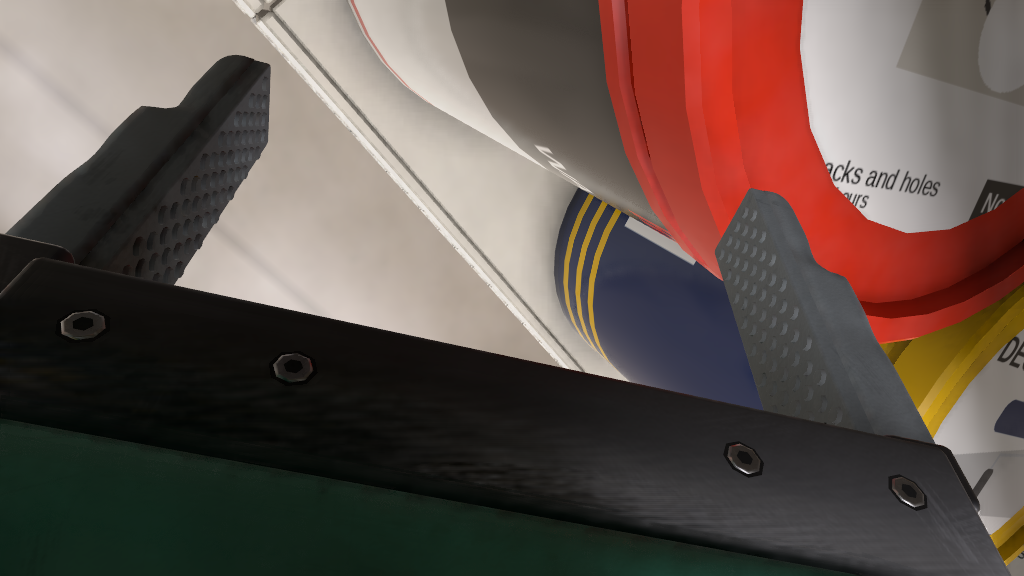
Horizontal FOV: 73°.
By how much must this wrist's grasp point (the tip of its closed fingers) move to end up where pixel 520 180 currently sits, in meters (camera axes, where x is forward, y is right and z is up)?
(0.470, 0.008, 0.069)

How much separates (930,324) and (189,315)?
0.289m

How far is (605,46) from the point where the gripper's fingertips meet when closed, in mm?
71

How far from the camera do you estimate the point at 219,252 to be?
2.314 feet

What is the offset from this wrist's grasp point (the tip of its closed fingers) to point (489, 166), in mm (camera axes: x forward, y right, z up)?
(450, -20, 79)

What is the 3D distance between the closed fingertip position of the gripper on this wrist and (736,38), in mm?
77

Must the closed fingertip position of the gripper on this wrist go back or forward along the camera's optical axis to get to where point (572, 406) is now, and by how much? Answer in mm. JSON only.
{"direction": "back", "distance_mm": 85}

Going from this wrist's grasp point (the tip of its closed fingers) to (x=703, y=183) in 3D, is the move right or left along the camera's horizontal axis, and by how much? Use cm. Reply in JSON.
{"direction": "right", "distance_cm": 5.5}

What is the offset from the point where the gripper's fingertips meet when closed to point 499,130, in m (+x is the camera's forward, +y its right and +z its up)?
(0.215, -0.007, 0.057)

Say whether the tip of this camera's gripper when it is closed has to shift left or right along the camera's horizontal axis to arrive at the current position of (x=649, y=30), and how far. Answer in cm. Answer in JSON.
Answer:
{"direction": "right", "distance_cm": 3.7}

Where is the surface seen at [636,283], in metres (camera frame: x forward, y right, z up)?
(0.567, 0.102, 0.004)

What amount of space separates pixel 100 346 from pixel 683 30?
0.152 metres

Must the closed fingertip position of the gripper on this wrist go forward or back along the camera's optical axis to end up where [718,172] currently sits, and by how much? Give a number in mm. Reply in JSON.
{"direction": "forward", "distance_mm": 32}

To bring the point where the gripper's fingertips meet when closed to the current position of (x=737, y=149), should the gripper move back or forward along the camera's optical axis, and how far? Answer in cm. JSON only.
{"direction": "forward", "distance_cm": 3.2}

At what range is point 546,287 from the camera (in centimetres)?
69.6

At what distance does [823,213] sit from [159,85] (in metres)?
0.595

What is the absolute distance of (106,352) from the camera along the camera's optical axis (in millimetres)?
67

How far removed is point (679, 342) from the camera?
522mm

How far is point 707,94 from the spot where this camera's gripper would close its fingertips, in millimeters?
59

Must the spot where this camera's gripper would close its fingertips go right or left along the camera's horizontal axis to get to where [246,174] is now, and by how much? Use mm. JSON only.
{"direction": "left", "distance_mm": 56}
